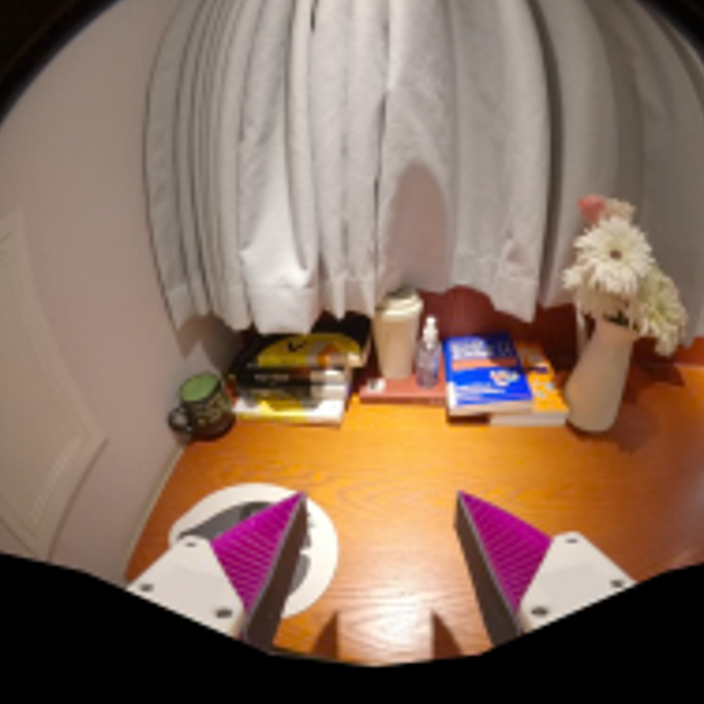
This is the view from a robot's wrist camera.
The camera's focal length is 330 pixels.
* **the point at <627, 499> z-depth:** 33.2cm
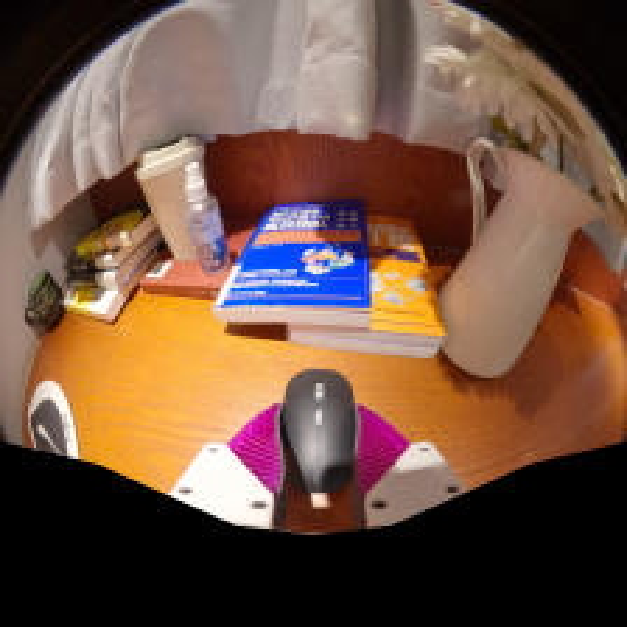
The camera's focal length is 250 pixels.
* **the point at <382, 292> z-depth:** 23.6cm
